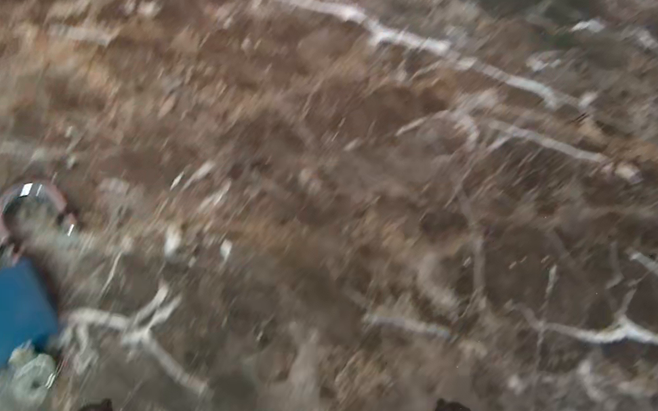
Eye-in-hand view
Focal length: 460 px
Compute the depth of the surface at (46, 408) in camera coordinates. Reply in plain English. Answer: It's 0.208 metres away.
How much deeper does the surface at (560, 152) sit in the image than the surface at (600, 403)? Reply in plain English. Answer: I'd say 0.060 metres.
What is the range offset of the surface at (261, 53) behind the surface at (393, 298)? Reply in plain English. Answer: I'd say 0.044 metres.
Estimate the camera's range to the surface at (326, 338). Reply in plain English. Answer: 0.250 metres or so.
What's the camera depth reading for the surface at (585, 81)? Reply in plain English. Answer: I'd estimate 0.364 metres.
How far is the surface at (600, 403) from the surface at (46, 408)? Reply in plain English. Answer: approx 0.283 metres
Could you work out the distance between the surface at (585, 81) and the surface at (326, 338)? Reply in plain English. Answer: Around 0.271 metres, point to point.
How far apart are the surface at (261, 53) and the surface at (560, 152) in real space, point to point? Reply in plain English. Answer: It's about 0.214 metres.
